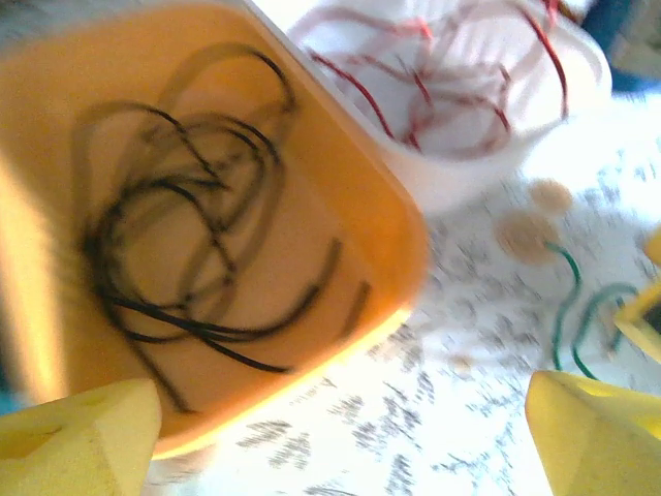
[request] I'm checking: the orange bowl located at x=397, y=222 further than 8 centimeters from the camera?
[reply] Yes
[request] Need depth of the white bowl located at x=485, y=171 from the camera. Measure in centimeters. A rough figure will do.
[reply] 20
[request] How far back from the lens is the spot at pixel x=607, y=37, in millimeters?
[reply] 289
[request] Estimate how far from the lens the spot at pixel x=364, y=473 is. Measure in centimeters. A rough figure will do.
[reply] 18
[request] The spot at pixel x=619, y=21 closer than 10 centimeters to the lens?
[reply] No
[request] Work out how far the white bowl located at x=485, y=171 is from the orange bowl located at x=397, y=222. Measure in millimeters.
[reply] 59
